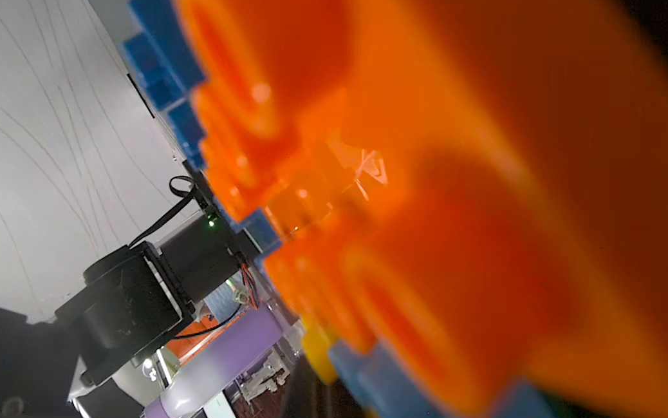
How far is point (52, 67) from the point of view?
52.8cm

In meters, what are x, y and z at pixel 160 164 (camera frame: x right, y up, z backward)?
(-0.297, 0.073, -0.718)

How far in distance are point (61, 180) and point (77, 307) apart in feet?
1.268

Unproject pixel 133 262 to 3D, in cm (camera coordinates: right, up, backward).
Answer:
(-17.8, -4.2, -38.0)

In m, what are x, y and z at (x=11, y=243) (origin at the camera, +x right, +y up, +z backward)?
(-0.509, -0.048, -0.659)

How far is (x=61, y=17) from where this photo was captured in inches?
19.51

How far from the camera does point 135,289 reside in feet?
1.218

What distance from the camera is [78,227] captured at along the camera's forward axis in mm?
708

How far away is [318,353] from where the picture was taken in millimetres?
83

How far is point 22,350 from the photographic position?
160 millimetres

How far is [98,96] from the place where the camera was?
1.918 feet

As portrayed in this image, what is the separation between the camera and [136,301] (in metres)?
0.367

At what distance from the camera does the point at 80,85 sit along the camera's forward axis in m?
0.561
